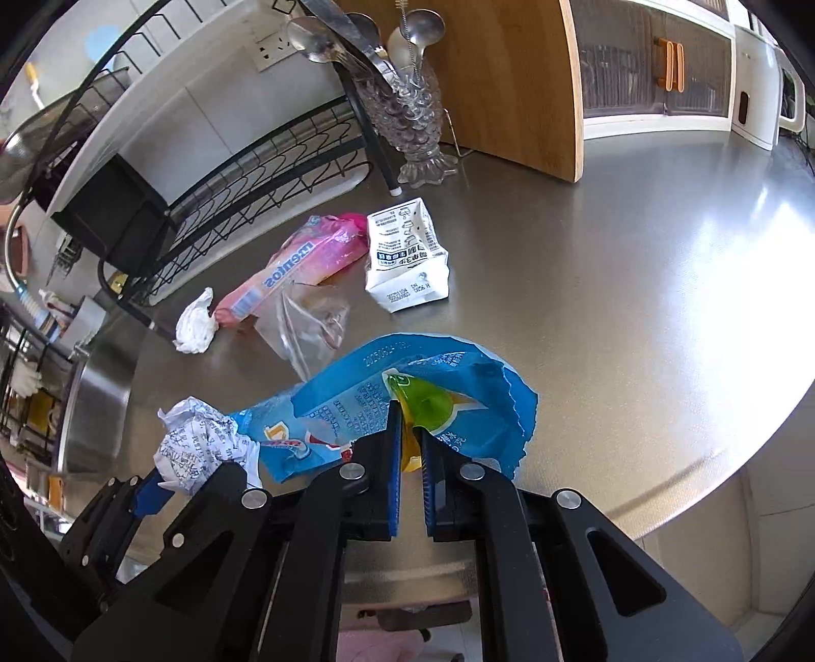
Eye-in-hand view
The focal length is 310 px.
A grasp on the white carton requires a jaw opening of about 5.2 cm.
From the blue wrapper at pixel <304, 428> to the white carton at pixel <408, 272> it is 10.9 cm.
